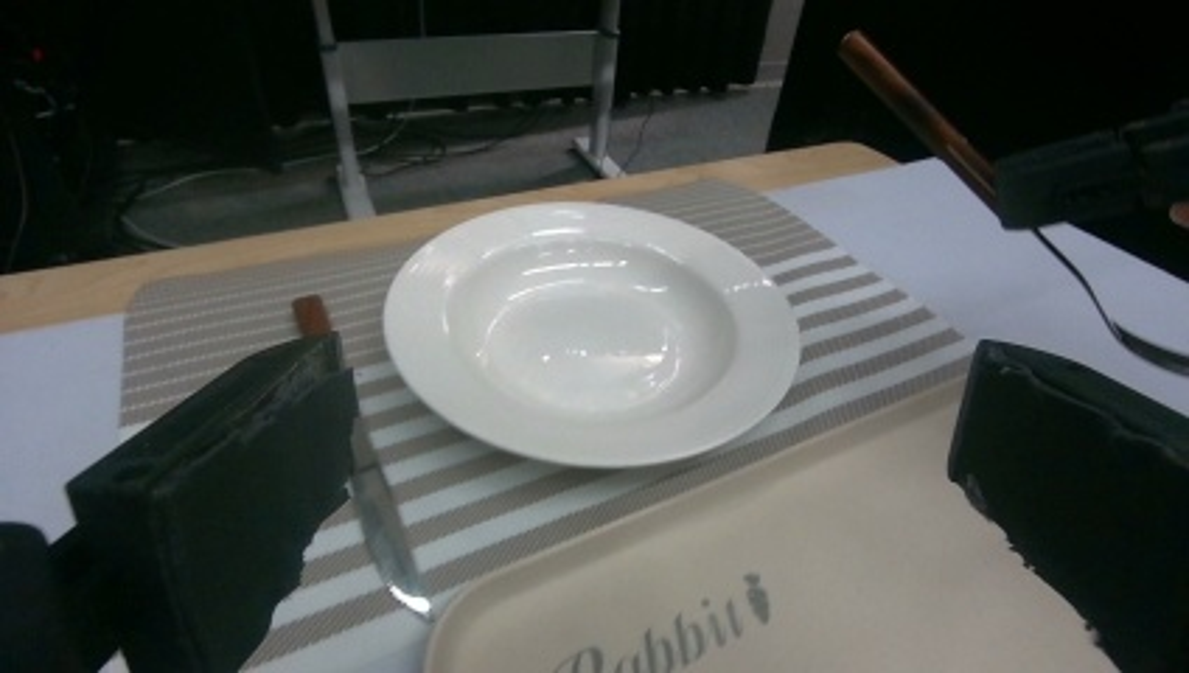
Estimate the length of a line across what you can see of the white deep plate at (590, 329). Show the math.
True span ≈ 20.6 cm
Edges: (385, 335), (797, 335)
Apparent span = 797 - 385 = 412 px
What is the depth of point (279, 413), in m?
0.072
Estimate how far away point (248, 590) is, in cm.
6.6
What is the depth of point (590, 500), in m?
0.270
